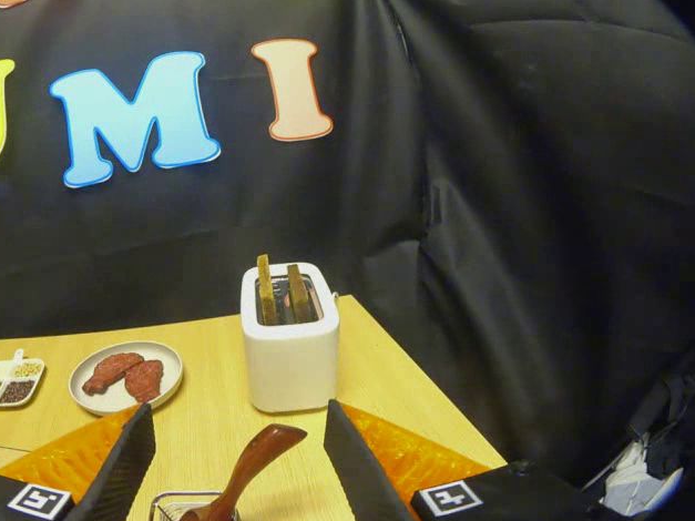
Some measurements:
* **farthest of the spot at 151,304 and the wooden spoon at 236,492:** the spot at 151,304
* **farthest of the spot at 141,499 and the spot at 157,184:** the spot at 157,184
* **farthest of the spot at 146,489 and the spot at 90,185:** the spot at 90,185
* **camera range to the spot at 325,139:** 84 centimeters
* **range to the spot at 347,33:** 80 centimeters
